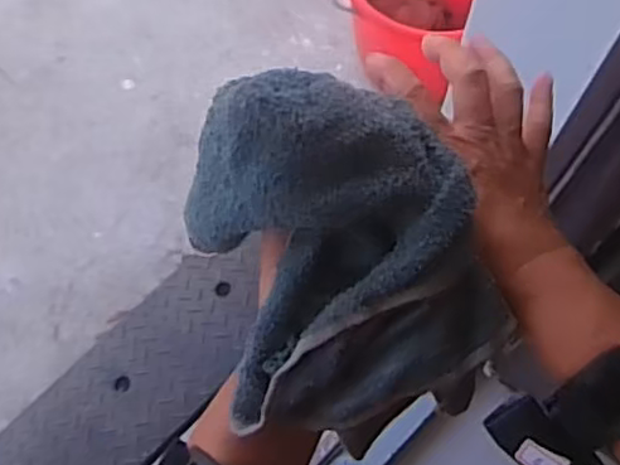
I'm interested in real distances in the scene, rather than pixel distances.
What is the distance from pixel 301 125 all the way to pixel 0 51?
1.68 metres

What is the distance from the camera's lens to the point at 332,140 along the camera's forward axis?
33.6 centimetres

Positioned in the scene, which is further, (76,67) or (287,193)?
(76,67)

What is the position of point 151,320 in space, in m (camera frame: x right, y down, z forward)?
(-0.308, 0.173, 1.552)

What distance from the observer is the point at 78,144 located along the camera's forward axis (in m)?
1.92

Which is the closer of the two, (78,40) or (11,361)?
(11,361)

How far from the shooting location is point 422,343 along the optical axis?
0.38 meters

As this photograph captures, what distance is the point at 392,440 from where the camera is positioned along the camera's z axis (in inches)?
52.93

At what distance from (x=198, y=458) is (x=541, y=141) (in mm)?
262

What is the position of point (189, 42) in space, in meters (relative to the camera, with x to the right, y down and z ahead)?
(-0.279, -0.442, 1.868)

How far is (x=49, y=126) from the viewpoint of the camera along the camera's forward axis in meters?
1.85

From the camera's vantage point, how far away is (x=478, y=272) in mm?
382

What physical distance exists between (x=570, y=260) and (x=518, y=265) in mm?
27

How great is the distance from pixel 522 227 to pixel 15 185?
1480 millimetres

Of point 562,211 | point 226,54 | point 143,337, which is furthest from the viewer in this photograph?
point 226,54

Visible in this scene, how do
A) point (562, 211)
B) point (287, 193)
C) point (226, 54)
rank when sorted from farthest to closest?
point (226, 54) > point (562, 211) > point (287, 193)

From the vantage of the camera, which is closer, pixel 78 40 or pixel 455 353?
pixel 455 353

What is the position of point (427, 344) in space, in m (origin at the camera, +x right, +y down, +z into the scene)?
(0.057, 0.054, 0.378)

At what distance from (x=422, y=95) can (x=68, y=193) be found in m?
1.48

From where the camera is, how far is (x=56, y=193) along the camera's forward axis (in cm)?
176.9

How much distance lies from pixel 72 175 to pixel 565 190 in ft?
4.28

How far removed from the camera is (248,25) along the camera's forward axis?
181.3 centimetres

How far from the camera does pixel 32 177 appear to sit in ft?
5.72
